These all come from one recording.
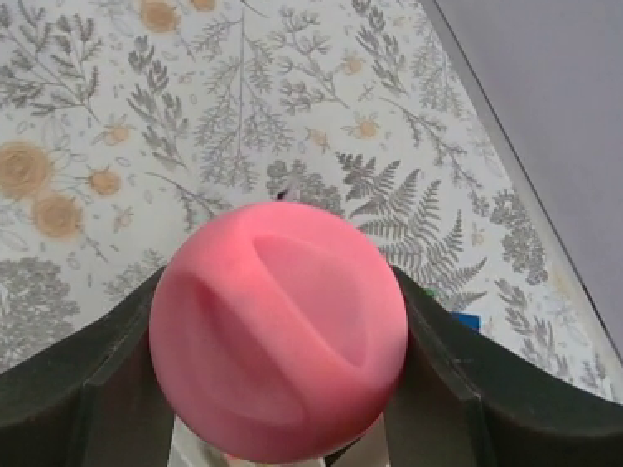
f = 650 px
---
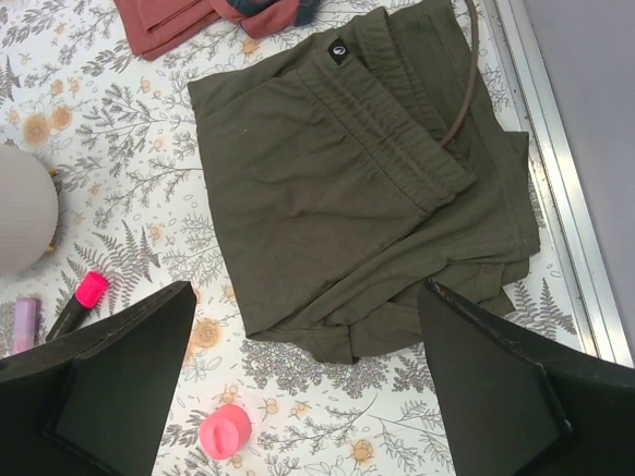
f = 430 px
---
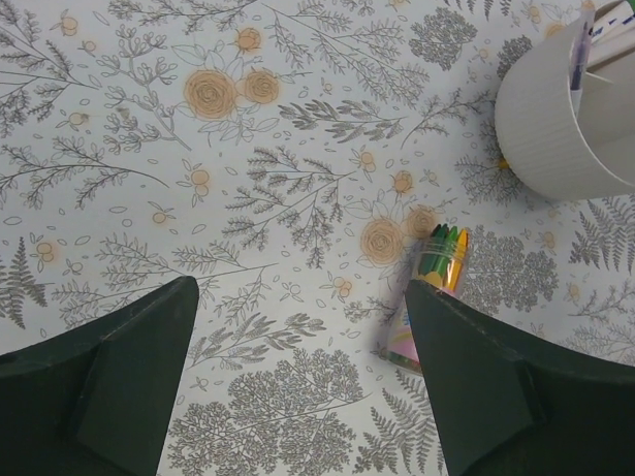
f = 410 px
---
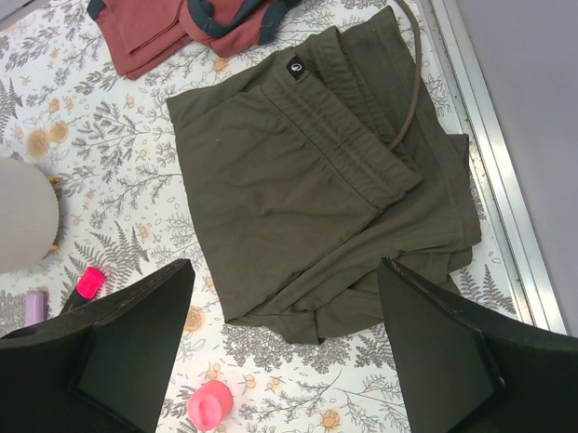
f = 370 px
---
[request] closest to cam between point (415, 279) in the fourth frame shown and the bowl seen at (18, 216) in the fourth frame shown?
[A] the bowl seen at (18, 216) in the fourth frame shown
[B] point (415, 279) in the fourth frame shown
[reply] B
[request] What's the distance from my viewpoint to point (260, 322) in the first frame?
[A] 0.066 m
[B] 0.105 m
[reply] B
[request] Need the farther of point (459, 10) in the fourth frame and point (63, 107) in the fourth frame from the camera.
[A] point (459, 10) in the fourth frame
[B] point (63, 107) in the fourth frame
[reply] B
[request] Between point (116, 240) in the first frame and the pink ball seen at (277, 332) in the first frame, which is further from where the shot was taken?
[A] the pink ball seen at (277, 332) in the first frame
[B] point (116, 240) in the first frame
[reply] B
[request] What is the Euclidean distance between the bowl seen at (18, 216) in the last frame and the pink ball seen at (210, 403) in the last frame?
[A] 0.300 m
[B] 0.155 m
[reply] A
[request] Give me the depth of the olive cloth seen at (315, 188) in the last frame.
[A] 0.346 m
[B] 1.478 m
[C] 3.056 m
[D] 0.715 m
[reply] A
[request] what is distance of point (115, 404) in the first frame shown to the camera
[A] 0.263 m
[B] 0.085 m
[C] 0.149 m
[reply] B
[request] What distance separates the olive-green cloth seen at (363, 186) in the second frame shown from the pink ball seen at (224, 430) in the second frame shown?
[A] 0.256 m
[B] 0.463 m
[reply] A
